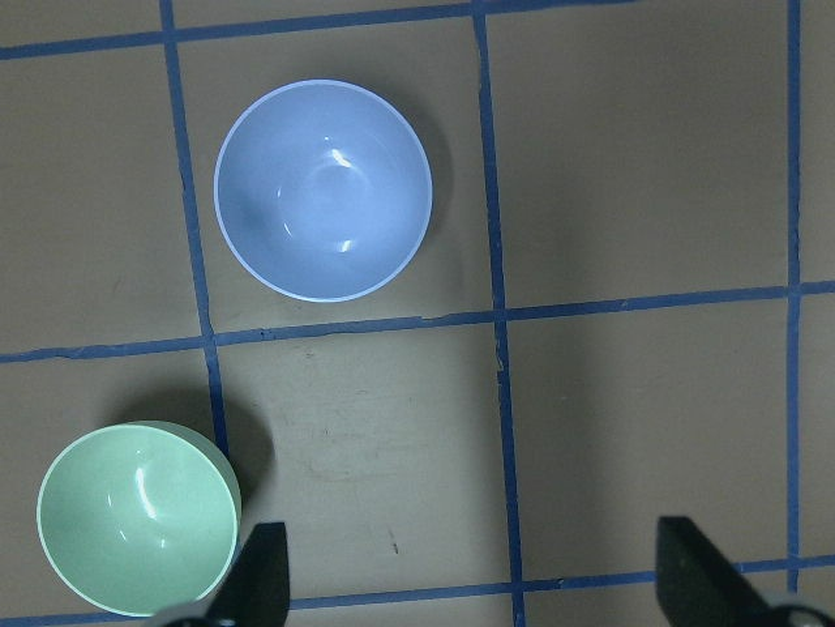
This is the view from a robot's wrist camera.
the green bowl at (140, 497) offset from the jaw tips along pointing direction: 332 mm
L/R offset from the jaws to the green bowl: 251 mm to the left
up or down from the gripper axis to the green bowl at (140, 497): down
